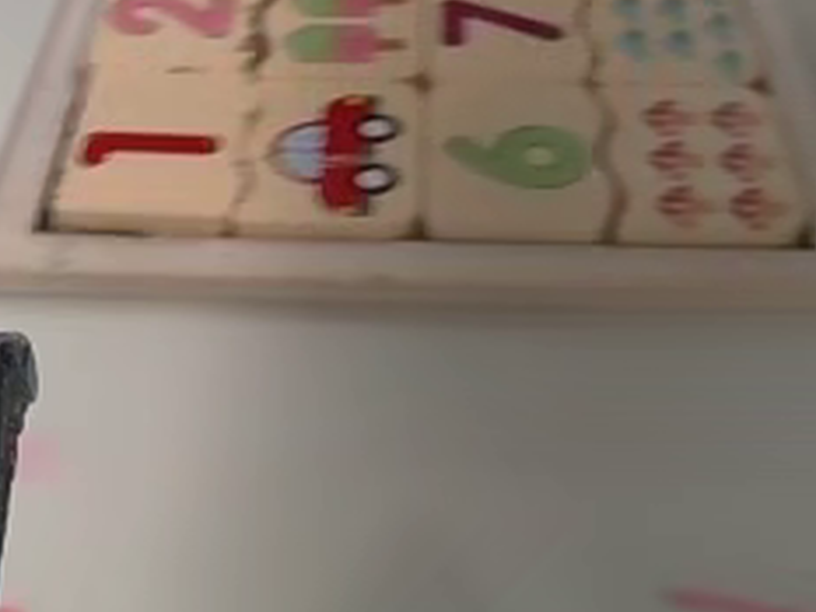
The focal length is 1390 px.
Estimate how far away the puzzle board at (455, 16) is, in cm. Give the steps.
Actual size ≈ 13.3 cm
Endpoints: (61, 10), (783, 22)
Apparent size = √((783 − 61)² + (22 − 10)²) = 722 px
Distance = focal length × actual size / apparent size = 1390 × 13.3 / 722 = 25.6 cm
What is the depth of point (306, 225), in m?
0.210
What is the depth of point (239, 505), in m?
0.175
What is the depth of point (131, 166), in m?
0.220
